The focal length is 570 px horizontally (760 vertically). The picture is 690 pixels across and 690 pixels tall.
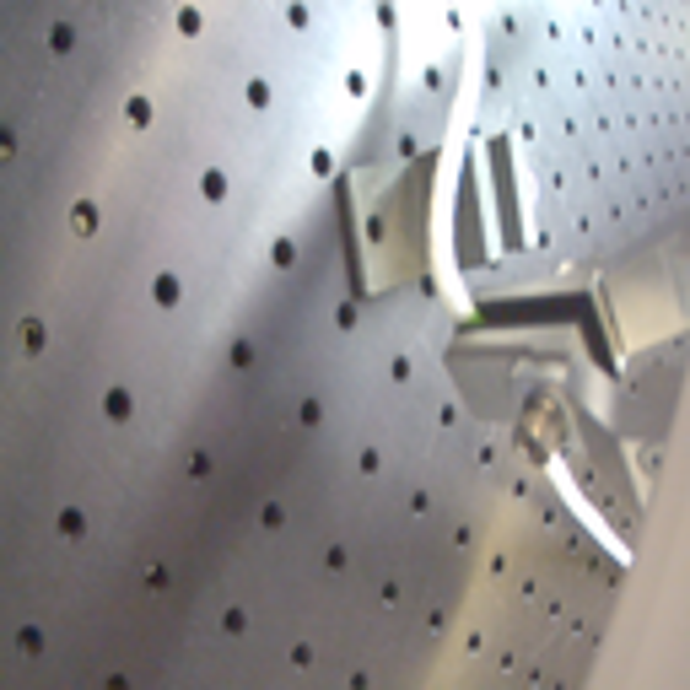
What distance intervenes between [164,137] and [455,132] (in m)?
0.081

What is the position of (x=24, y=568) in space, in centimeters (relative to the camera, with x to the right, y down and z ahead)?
(-7.7, 3.9, 11.6)

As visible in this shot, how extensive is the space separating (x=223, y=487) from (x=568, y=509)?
164mm

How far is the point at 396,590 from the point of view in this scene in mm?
184

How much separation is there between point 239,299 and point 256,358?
13 millimetres

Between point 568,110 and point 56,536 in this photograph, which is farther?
point 568,110

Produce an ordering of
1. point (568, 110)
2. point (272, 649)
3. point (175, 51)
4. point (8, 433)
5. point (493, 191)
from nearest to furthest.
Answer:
point (8, 433) < point (175, 51) < point (272, 649) < point (493, 191) < point (568, 110)

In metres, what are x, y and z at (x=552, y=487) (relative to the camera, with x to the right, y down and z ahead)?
(0.087, 0.045, 0.232)

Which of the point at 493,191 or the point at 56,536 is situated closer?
the point at 56,536

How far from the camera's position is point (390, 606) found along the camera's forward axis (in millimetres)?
182

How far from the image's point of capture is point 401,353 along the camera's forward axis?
0.183m

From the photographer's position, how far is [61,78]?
11.9cm

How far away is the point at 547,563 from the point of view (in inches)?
9.19

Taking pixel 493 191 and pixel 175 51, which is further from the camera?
pixel 493 191

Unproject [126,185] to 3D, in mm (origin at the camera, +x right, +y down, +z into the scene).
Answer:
(-55, -30, 130)

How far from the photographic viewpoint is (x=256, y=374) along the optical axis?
152 millimetres

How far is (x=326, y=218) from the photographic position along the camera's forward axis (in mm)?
164

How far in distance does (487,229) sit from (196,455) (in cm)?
9.9

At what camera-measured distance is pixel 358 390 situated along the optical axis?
17.2 cm

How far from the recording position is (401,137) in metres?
0.194

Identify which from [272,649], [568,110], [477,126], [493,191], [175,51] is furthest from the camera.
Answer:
[568,110]

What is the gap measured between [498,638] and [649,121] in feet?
0.764

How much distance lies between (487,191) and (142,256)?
0.100 metres
